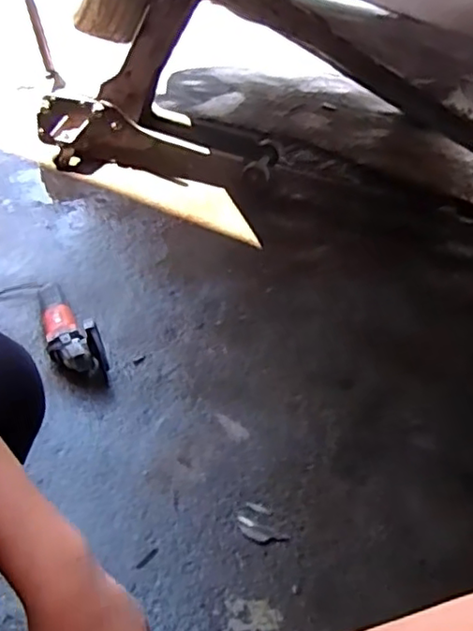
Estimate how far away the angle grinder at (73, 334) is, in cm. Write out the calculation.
Opposite edges: (42, 286), (108, 385)
Actual span ≈ 23.1 cm
Span in pixels = √((108 − 42)² + (385 − 286)²) = 119 px
Focal length ≈ 620 px
Depth = focal length × actual span / span in pixels = 620 × 23.1 / 119 = 120.4 cm
